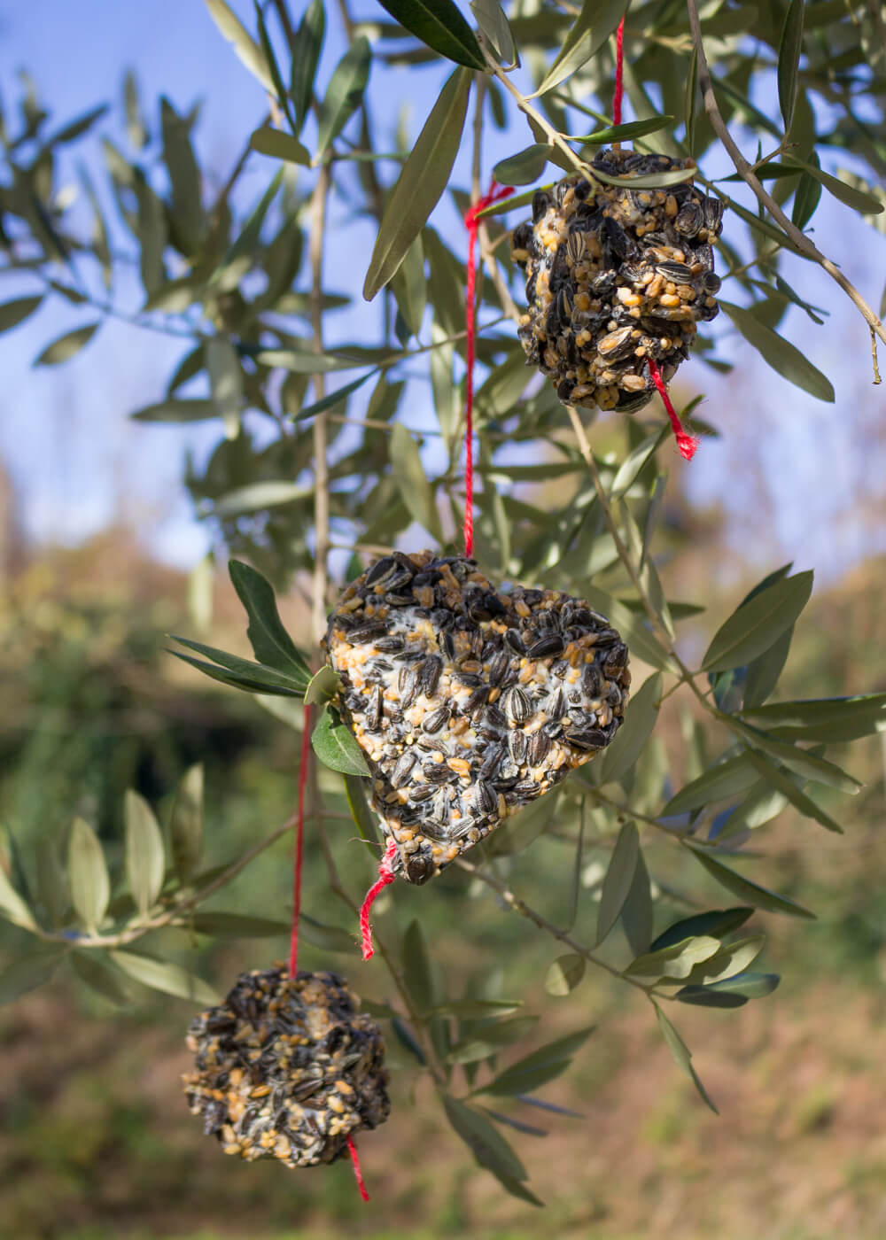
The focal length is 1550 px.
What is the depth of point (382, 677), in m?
0.341
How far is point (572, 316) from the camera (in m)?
0.351
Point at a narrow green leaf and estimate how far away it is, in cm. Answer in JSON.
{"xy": [418, 182], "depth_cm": 34.2}
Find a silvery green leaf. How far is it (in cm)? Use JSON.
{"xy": [143, 852], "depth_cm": 50.1}
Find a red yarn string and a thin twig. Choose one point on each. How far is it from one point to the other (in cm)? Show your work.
Red yarn string: pixel (468, 337), depth: about 38.9 cm
Thin twig: pixel (318, 393), depth: about 50.9 cm
Offset in the image plane: about 4.8 cm
Depth offset = 50.9 - 38.9 = 12.0 cm
Distance = sqrt(offset in the image plane^2 + depth offset^2) = sqrt(4.8^2 + 12.0^2) = 12.9 cm
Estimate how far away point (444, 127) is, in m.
0.340
